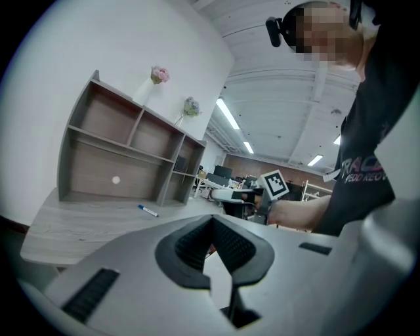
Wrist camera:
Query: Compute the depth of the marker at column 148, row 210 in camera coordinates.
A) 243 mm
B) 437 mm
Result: B
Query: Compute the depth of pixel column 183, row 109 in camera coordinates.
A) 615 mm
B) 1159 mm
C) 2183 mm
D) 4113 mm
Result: A
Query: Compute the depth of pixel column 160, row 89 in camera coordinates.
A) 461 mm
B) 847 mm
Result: A
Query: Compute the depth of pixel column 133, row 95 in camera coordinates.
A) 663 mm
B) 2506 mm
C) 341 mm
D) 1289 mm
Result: C
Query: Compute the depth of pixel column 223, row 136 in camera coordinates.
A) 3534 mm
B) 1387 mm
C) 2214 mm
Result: A
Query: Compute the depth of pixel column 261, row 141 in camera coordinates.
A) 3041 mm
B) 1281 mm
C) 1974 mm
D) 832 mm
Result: A
